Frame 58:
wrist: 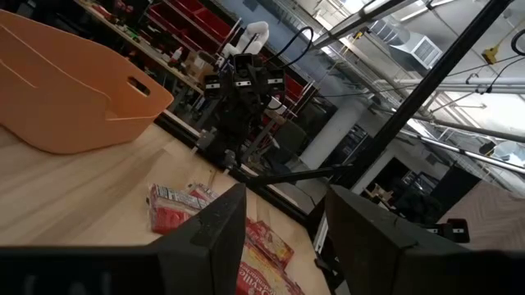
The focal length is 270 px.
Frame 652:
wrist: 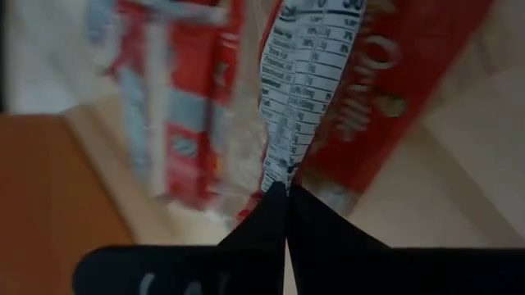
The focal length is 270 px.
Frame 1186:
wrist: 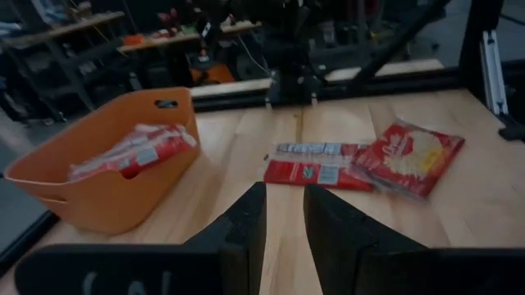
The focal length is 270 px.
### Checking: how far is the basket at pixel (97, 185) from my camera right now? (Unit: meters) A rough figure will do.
Its depth is about 0.3m.

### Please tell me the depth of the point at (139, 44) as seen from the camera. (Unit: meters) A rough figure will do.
Looks like 3.1m.

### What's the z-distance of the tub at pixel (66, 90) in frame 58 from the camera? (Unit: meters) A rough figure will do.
The depth is 0.3m.

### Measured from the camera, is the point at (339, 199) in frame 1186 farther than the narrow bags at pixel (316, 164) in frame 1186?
nope

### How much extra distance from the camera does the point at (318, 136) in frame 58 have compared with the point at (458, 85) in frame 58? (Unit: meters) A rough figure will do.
Roughly 1.7m farther from the camera.

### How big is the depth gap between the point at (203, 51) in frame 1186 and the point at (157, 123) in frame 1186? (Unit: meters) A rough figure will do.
Roughly 2.6m.

